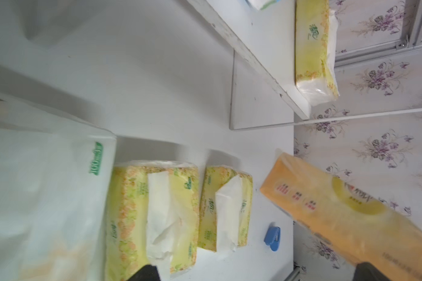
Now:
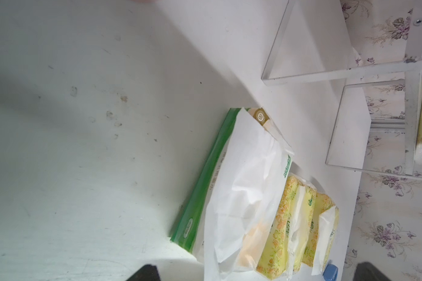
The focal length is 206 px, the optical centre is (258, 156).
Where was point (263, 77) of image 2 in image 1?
[33, 37]
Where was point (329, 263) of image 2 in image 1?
[270, 226]
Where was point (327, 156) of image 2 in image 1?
[230, 121]
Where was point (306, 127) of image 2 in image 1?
[178, 94]
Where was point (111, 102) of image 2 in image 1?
out of view
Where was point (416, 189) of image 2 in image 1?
[346, 128]
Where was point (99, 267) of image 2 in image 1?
out of view
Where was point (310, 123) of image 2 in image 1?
[184, 87]
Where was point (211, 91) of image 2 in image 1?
out of view
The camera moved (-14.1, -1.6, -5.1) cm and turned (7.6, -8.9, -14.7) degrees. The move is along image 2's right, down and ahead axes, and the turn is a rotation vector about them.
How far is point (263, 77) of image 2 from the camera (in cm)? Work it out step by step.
Same point in image 1: (33, 37)
Lens distortion: small, but non-square pixels can throw off triangulation
Depth by eye ≈ 26.6 cm
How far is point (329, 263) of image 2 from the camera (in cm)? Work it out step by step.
Same point in image 1: (270, 226)
Lens distortion: small, but non-square pixels can throw off triangulation
Depth by eye ≈ 59.7 cm
